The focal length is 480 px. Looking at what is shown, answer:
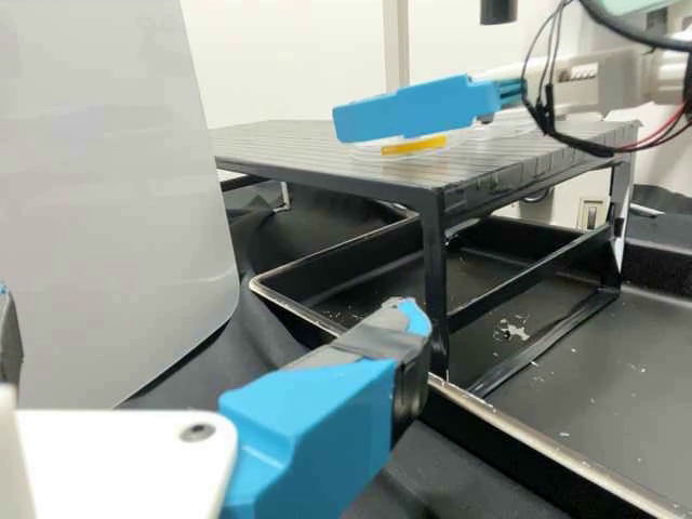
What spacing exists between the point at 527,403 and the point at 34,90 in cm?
34.3

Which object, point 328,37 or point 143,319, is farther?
point 328,37

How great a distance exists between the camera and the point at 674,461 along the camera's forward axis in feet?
0.853

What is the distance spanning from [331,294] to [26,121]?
28.7 centimetres

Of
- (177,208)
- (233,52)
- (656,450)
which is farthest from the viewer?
(233,52)

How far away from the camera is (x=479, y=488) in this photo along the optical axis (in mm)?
252

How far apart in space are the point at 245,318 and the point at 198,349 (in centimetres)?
4.6

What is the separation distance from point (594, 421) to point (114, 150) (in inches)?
13.45

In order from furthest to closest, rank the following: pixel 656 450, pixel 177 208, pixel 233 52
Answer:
pixel 233 52 → pixel 177 208 → pixel 656 450

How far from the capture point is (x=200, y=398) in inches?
13.49

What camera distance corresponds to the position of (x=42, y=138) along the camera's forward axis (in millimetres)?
274

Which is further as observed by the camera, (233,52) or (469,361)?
(233,52)

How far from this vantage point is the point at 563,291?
0.440 metres

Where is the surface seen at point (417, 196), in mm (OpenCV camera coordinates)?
(40, -35, 261)

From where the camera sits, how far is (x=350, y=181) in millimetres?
306

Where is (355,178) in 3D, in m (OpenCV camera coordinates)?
(0.007, -0.052, 0.302)

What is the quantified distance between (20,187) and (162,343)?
0.147m

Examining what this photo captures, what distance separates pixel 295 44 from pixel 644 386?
3.083ft

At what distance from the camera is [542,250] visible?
0.486m

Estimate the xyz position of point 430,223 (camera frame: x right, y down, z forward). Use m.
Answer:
(0.047, -0.020, 0.258)

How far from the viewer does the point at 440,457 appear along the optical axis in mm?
273

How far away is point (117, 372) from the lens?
13.14 inches
